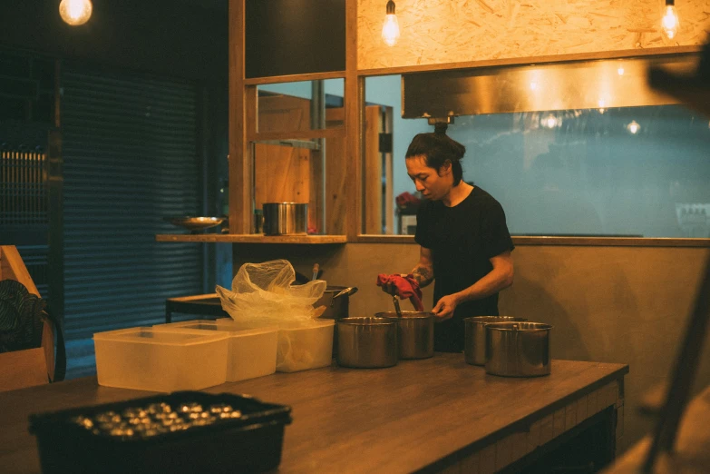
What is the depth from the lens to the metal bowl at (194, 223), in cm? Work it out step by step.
Opposite edges: (164, 220), (224, 221)
Real span across the view ≈ 39.2 cm
Span in pixels = √((224 − 164)² + (221 − 220)²) = 60 px
Focal length ≈ 820 px
Depth = focal length × real span ÷ span in pixels = 820 × 39.2 ÷ 60 = 535.7 cm
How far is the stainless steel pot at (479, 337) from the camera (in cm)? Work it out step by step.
Opposite edges: (464, 320), (525, 320)
Real span across the view ≈ 20.5 cm
Span in pixels = 525 − 464 = 61 px
Depth = focal length × real span ÷ span in pixels = 820 × 20.5 ÷ 61 = 275.6 cm
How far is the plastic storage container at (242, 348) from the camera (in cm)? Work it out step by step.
Opposite edges: (156, 328), (275, 328)
Real span across the view ≈ 36.1 cm
Span in pixels = 275 − 156 = 119 px
Depth = focal length × real span ÷ span in pixels = 820 × 36.1 ÷ 119 = 248.8 cm
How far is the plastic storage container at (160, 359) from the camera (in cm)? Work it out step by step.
Opposite edges: (94, 359), (228, 359)
Real span across the view ≈ 37.8 cm
Span in pixels = 228 − 94 = 134 px
Depth = focal length × real span ÷ span in pixels = 820 × 37.8 ÷ 134 = 231.3 cm
